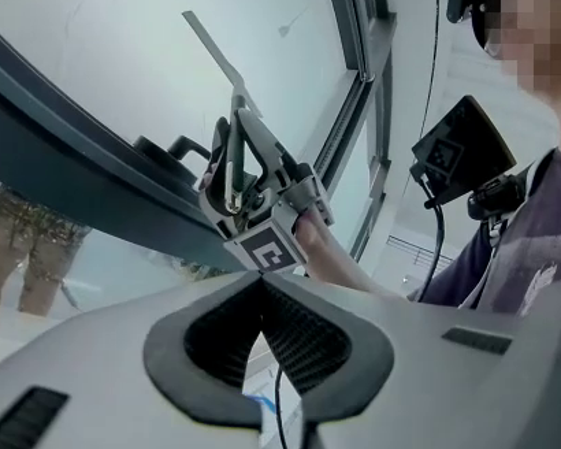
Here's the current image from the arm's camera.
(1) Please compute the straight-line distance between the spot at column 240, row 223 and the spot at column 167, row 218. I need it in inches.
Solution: roughly 5.1in
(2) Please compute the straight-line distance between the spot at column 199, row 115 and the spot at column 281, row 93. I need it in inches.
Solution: roughly 9.9in
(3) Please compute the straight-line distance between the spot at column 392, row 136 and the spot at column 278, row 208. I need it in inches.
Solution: roughly 84.8in
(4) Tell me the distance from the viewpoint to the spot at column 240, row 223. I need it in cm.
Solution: roughly 21.4cm
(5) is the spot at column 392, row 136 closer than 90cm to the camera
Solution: no
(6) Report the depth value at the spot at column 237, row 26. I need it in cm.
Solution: roughly 26.2cm
